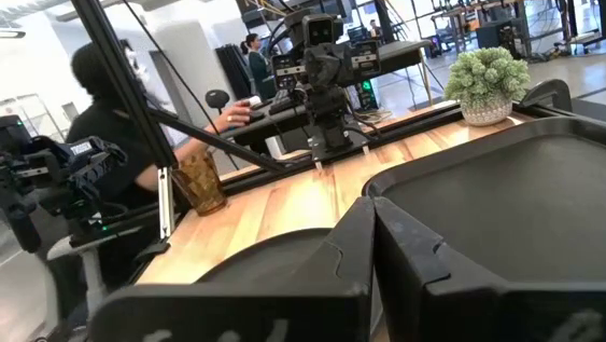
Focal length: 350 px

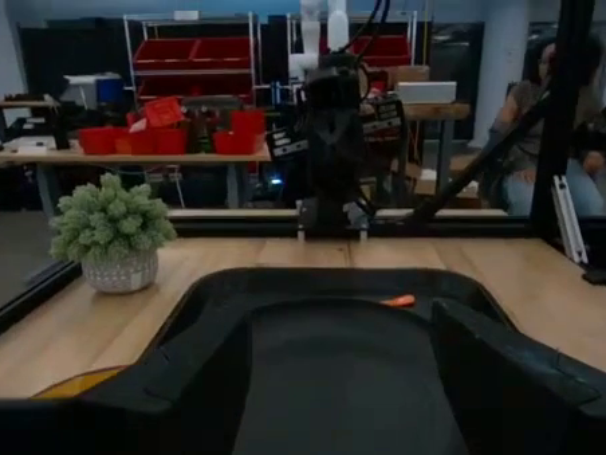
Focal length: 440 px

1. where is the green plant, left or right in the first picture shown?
right
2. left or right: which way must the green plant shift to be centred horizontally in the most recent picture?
right
